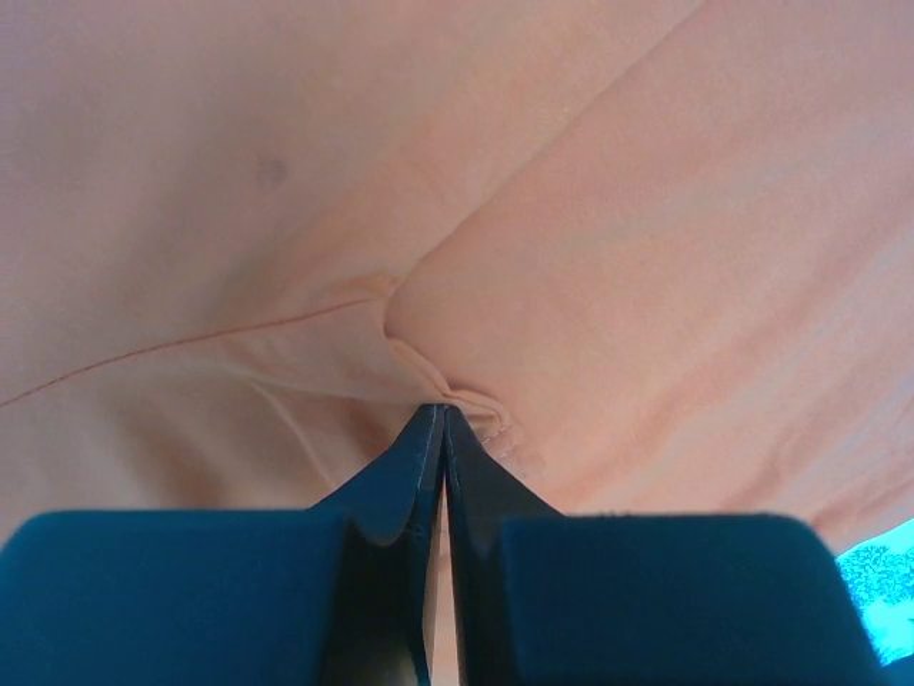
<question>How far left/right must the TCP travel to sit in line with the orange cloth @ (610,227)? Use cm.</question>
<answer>right by 4.3</answer>
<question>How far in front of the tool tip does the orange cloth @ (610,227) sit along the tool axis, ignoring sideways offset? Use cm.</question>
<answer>3.2</answer>
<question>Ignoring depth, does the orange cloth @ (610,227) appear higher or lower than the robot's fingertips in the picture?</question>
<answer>higher</answer>
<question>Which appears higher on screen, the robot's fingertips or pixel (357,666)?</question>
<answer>the robot's fingertips</answer>
